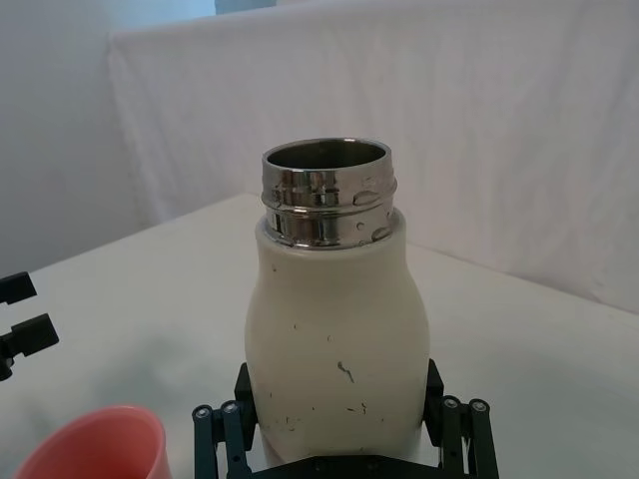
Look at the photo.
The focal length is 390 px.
Between pixel x=297, y=262 and pixel x=620, y=460, how much farther out is the latter? (Unit: centimetres) -> 13.6 cm
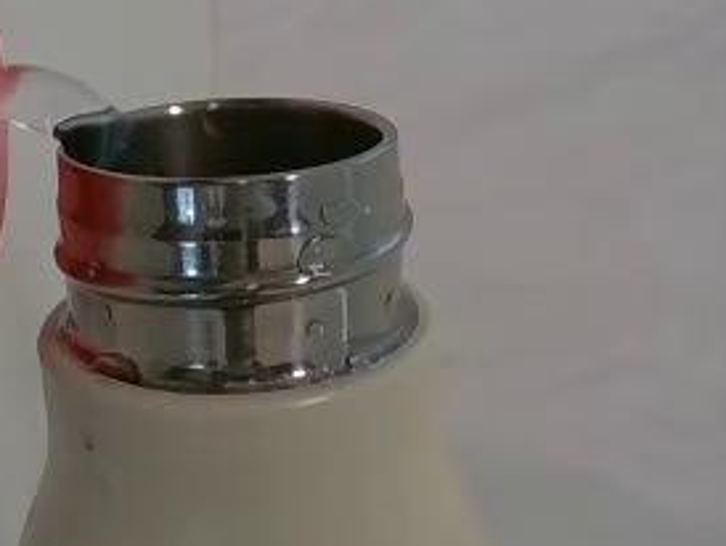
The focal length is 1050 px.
Between pixel x=117, y=306 and pixel x=716, y=385, how much farther out is the latter? (Unit: centimetres) -> 37.0 cm
